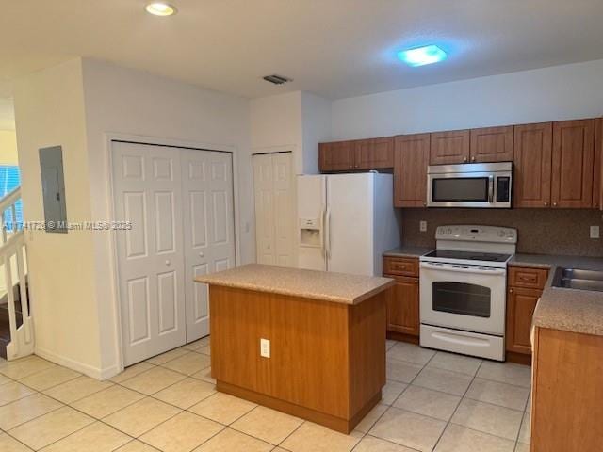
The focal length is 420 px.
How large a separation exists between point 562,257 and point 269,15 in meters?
3.16

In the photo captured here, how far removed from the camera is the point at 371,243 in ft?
12.9

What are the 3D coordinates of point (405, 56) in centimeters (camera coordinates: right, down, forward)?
(83, -135, 331)

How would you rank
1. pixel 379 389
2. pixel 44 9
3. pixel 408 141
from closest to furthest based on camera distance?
pixel 44 9 → pixel 379 389 → pixel 408 141

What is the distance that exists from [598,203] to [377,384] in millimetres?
2290

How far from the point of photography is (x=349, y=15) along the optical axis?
8.32 feet

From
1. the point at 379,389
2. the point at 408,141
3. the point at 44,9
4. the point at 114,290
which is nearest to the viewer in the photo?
the point at 44,9

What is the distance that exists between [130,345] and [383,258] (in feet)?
8.10

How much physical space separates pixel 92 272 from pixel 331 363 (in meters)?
2.09

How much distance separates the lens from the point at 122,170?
3531 mm

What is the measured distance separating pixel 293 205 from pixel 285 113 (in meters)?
1.01

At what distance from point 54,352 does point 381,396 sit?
294 cm

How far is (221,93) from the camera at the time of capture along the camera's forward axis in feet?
14.5

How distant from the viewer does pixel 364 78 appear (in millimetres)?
3975

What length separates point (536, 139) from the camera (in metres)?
3.53

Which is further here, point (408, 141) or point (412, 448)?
point (408, 141)

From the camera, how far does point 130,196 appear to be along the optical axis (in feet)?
11.8

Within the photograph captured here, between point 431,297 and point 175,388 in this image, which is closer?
point 175,388

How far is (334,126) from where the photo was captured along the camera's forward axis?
193 inches

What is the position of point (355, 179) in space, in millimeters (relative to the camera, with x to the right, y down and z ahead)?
(516, -444, 3955)

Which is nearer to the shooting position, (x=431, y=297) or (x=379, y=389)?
(x=379, y=389)

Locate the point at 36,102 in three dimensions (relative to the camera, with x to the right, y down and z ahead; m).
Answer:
(-2.30, -1.08, 3.61)

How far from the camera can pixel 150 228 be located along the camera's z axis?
3779 mm
